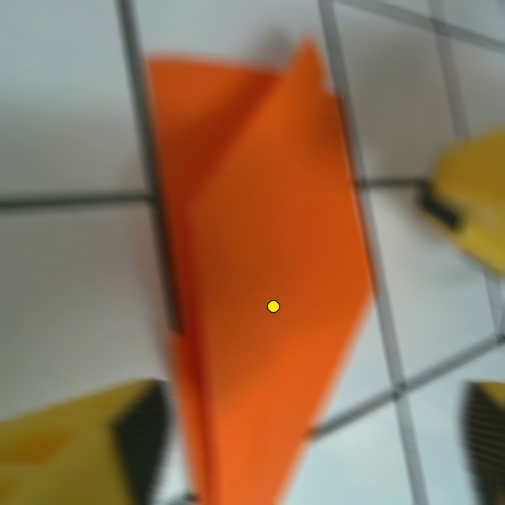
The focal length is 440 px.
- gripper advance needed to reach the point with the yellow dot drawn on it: 6.6 centimetres
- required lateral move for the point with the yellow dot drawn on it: left
